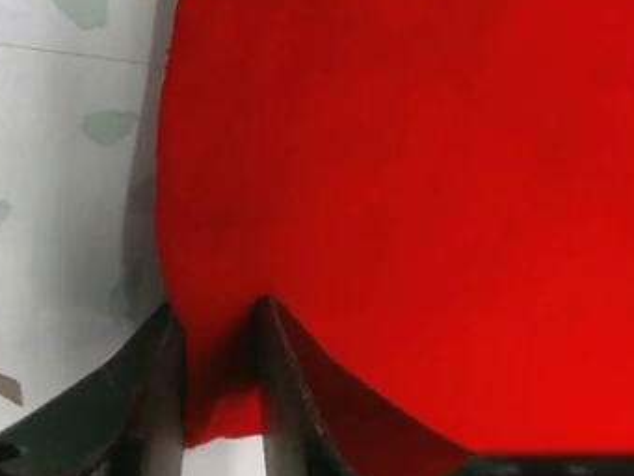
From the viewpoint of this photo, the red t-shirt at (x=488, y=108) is 14.1 centimetres away.
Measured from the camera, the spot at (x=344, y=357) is 15.7 centimetres away.
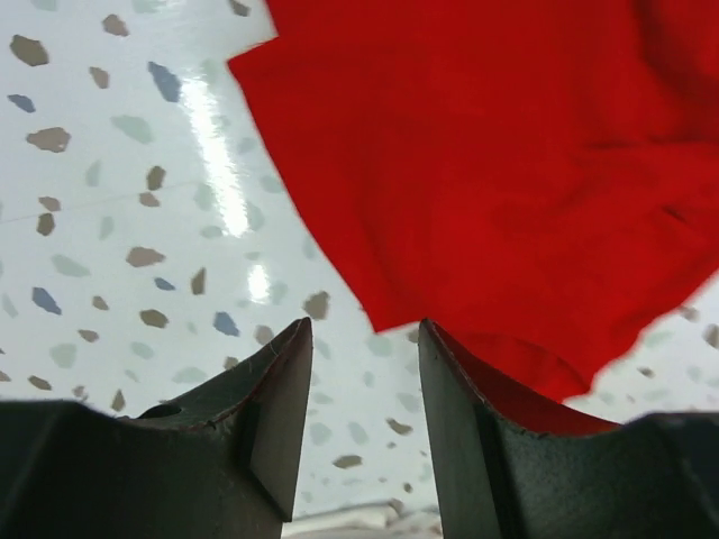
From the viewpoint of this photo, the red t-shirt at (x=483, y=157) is 23.1 centimetres away.
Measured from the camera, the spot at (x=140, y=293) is 25.5 centimetres away.
